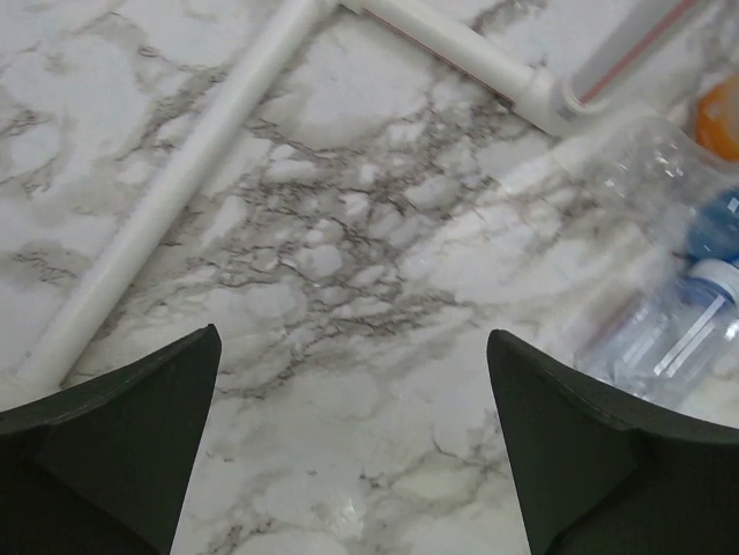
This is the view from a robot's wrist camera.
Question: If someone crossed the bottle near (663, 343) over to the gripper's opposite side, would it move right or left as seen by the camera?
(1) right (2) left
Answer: (2)

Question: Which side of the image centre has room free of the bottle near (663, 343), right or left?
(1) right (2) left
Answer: (2)

